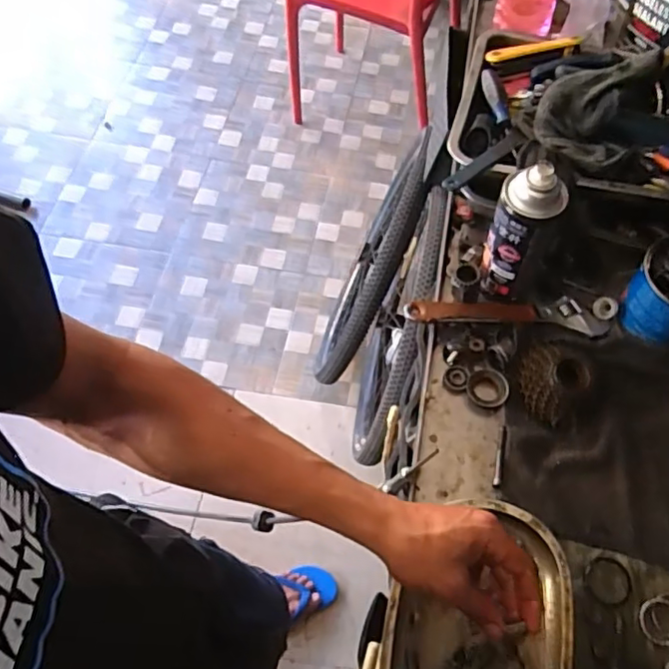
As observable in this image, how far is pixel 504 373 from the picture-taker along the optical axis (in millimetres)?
623

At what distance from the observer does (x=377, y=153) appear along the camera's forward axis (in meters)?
2.04

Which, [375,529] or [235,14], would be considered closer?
[375,529]

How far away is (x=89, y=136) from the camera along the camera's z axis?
2.09 metres

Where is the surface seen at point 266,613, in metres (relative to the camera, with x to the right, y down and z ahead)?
(-0.075, 0.326, 0.684)

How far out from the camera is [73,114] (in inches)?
83.56

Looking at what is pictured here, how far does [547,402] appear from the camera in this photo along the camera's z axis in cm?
59.0

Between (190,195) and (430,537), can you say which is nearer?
(430,537)

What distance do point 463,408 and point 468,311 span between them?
112mm

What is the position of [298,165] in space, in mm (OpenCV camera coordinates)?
(-107, -575, 2082)

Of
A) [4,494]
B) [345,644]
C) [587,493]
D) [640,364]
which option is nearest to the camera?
[4,494]

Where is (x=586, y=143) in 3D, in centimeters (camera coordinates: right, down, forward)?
(29.0, -21.6, 64.8)

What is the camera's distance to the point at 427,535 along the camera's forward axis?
1.372 ft

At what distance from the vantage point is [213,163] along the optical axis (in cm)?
204.7

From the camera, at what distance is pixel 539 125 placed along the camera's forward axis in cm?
65.9

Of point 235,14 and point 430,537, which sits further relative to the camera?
point 235,14

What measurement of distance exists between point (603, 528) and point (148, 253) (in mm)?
1602

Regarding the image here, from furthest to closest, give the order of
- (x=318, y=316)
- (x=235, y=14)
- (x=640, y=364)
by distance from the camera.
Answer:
1. (x=235, y=14)
2. (x=318, y=316)
3. (x=640, y=364)

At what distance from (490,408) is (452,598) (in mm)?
236

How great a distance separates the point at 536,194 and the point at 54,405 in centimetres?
43.3

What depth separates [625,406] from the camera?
1.941 feet

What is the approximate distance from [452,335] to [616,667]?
357mm

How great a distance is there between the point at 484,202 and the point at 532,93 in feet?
0.55
